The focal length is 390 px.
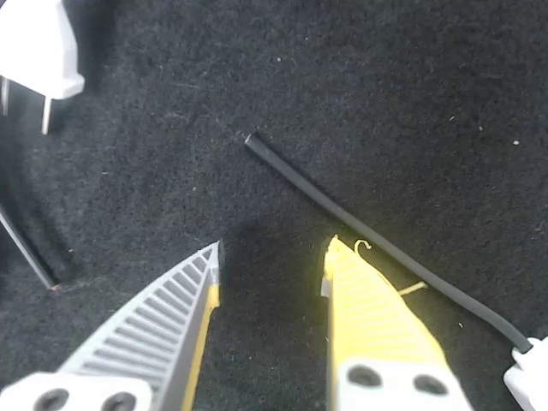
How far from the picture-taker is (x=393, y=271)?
14.0 cm

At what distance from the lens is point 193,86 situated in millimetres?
123

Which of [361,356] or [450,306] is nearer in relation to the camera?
[361,356]

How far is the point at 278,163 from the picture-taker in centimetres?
12.9

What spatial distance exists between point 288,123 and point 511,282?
0.103 meters

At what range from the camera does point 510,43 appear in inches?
5.16

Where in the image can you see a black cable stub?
(342, 214)

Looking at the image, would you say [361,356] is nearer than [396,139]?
Yes

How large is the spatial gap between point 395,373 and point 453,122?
0.306 ft

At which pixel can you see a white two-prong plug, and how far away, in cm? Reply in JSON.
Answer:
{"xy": [38, 50], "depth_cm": 10.2}

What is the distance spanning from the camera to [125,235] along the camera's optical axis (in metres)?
0.128

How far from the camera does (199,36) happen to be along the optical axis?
0.121m

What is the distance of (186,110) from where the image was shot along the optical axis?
0.406ft

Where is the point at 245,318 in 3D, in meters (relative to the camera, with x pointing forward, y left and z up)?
(0.138, 0.007, -0.042)

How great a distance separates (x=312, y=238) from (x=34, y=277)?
0.305ft

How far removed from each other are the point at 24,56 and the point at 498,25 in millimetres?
145

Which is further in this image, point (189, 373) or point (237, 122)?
point (237, 122)

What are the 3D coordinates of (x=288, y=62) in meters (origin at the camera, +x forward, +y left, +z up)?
(0.125, -0.008, 0.044)

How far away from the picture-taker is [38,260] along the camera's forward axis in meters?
0.125
